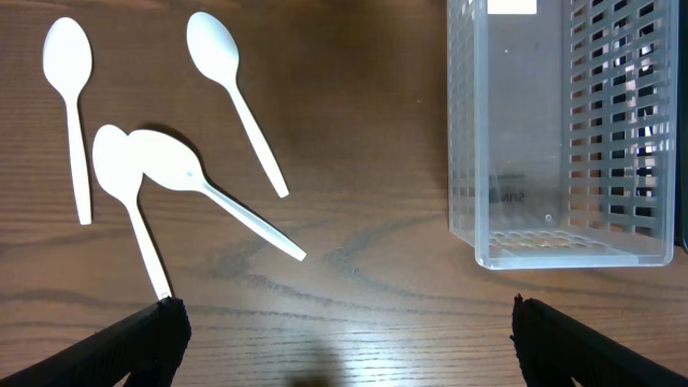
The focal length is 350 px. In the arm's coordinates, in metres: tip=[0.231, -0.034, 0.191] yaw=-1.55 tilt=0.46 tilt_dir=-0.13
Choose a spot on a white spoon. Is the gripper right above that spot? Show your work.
White spoon: at (68, 59)
Going straight down, the gripper lands at: (327, 233)
Offset right in the image ≈ -0.212 m
Offset up in the image ≈ 0.140 m
Image right, in the arm's axes = (cos(yaw), sin(yaw)) = (cos(-1.55), sin(-1.55)) = (0.021, -1.000)
Image up, in the arm's axes = (-sin(yaw), cos(yaw)) = (1.000, 0.021)
Move = offset right · image right + offset up · image up = -0.212 · (0.021, -1.000) + 0.140 · (1.000, 0.021) = (0.136, 0.215) m
New position = tip + move = (0.231, -0.034) + (0.136, 0.215) = (0.367, 0.181) m
Distance to move = √(0.136² + 0.215²) = 0.254 m
Lined up (within 0.02 m)? 0.254 ≥ 0.02, so no
